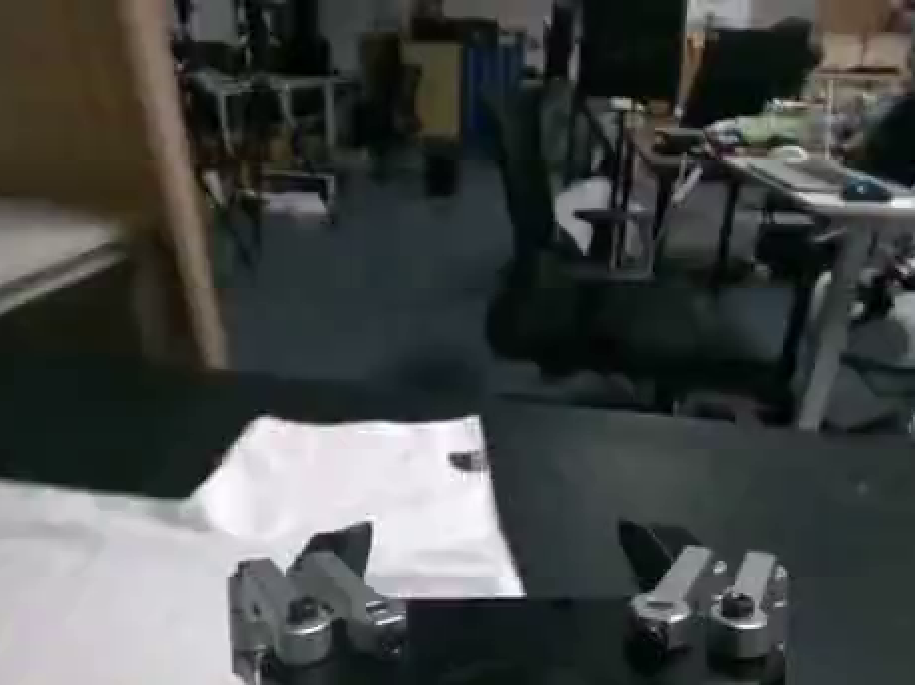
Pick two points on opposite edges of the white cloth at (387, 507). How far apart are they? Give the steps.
True size ≈ 19.6 cm
Opposite edges: (193, 509), (493, 506)
Size in pixels = √((493 − 193)² + (509 − 506)²) = 300 px
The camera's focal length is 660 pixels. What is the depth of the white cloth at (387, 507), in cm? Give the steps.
Distance from the camera = focal length × true size / size in pixels = 660 × 19.6 / 300 = 43.1 cm
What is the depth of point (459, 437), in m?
0.515
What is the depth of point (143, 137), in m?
1.396
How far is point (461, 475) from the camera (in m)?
0.468
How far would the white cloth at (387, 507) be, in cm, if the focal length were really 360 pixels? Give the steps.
Distance from the camera = focal length × true size / size in pixels = 360 × 19.6 / 300 = 23.5 cm
